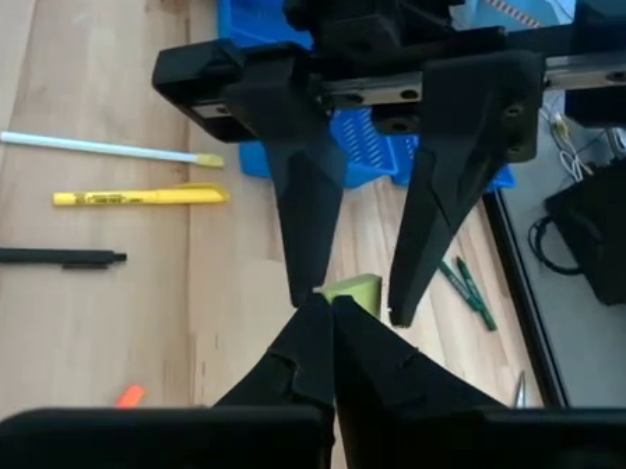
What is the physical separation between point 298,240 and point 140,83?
0.322 m

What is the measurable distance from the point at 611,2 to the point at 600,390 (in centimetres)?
231.3

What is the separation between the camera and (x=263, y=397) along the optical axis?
0.197 feet

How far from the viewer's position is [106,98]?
14.87 inches

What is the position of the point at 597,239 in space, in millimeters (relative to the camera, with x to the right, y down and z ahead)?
(1321, 23, 2167)

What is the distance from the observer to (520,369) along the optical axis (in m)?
0.502

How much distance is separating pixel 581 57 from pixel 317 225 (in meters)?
0.095

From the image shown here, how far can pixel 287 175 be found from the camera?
0.159 meters

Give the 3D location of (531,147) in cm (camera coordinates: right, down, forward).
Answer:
(7.3, -2.9, 15.5)

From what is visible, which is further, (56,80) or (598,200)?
(598,200)

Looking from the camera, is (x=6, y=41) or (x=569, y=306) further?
(x=569, y=306)

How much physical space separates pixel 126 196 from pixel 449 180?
0.276 meters

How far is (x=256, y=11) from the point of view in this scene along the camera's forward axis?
1.672ft

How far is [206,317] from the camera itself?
0.344 meters

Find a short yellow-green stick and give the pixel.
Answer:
[355, 291]

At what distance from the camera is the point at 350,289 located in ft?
0.422

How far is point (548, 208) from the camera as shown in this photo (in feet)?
7.606

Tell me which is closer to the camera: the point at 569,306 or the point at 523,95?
the point at 523,95
